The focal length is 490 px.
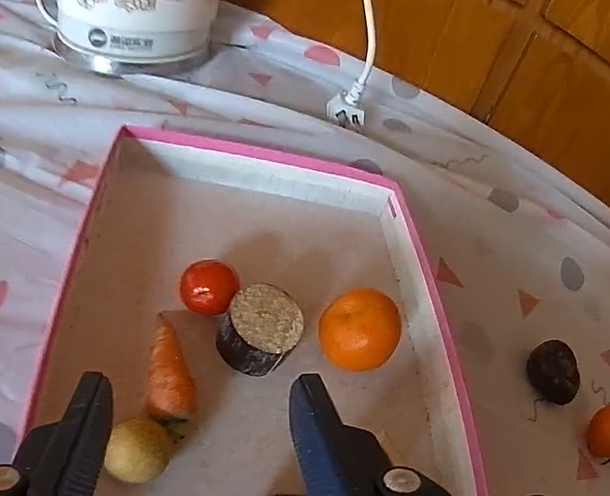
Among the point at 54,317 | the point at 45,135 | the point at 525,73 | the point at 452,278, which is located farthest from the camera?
the point at 525,73

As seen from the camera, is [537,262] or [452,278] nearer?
[452,278]

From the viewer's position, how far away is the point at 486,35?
1.442ft

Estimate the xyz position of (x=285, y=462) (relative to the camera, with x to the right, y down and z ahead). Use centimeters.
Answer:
(-0.5, 9.0, 19.6)

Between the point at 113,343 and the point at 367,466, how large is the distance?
0.508 feet

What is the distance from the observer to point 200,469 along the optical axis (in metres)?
0.180

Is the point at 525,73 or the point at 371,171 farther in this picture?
the point at 525,73

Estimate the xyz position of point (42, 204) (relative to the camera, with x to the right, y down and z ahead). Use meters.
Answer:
(-0.148, -0.025, 0.250)

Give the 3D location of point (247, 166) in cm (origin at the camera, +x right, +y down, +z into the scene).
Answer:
(-3.5, -5.1, 30.4)

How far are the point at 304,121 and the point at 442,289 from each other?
15.3cm

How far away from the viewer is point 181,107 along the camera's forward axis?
342mm

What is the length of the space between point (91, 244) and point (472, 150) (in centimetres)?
37.4

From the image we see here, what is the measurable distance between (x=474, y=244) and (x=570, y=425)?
15.6 cm

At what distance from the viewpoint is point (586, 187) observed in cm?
49.9

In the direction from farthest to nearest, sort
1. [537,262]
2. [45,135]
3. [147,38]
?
[537,262] > [147,38] > [45,135]

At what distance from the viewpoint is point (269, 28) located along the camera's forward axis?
46.3 centimetres

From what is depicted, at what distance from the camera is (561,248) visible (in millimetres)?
399

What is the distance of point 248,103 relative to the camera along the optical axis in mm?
357

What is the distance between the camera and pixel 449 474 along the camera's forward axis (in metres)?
0.209

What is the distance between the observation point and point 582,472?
25.8cm

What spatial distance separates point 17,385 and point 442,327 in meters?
0.207

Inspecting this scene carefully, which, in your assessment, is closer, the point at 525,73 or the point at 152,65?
the point at 152,65

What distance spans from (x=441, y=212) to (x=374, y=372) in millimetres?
167
